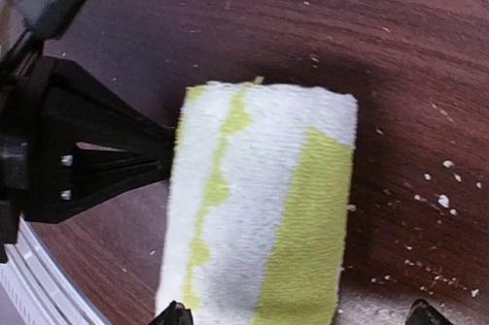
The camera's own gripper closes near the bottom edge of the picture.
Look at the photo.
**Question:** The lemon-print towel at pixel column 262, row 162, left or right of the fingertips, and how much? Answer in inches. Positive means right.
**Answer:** -0.4

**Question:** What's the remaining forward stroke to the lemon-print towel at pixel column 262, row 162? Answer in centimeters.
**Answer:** 3.0

